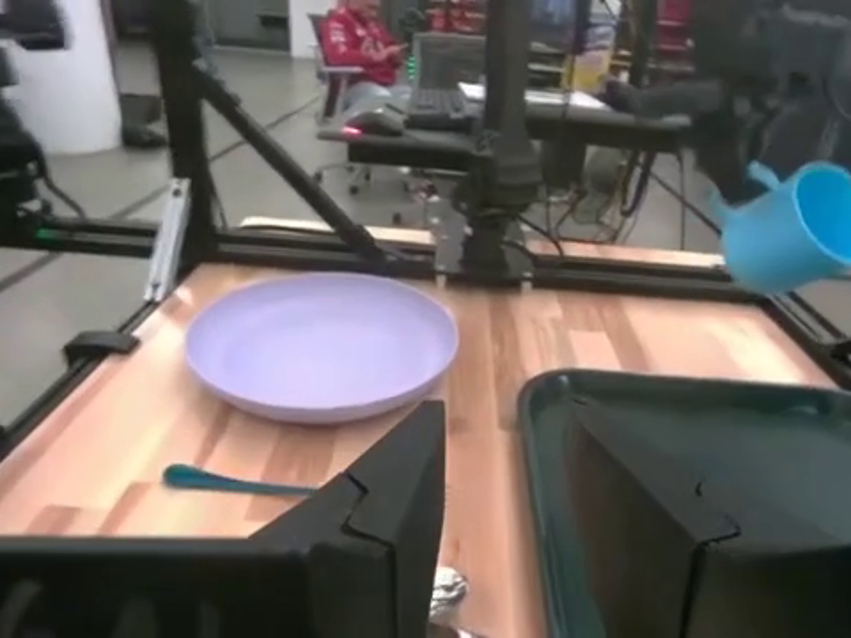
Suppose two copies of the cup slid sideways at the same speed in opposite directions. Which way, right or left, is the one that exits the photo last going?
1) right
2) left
2) left
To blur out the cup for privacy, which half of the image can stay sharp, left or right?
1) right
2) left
2) left
